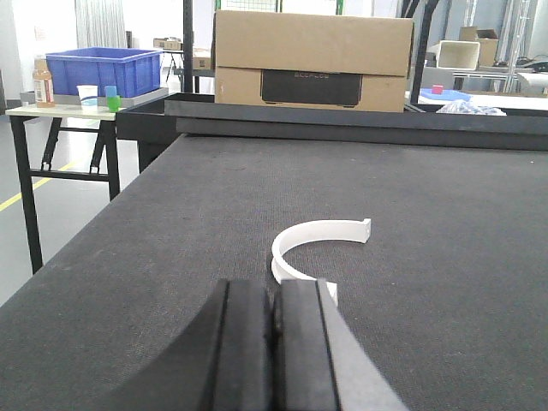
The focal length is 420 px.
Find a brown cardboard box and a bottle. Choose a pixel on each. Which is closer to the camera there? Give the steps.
Brown cardboard box: pixel (286, 60), depth ~ 102.9 cm
Bottle: pixel (40, 76), depth ~ 155.4 cm
Comparison: 102.9 < 155.4
Closer to the camera: brown cardboard box
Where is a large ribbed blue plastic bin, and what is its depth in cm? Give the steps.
Pixel: (128, 68)
Edge pixels: (50, 69), (159, 74)
Apparent size = sqrt((159 - 50)**2 + (74 - 69)**2) = 109 px
True size ~ 45.0 cm
Depth = focal length * true size / apparent size = 420 * 45.0 / 109 = 173.4 cm
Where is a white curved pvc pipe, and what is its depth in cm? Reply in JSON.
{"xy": [320, 230], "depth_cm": 52.6}
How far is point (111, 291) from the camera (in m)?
0.415
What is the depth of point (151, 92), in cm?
189.1
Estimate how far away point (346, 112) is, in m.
1.035
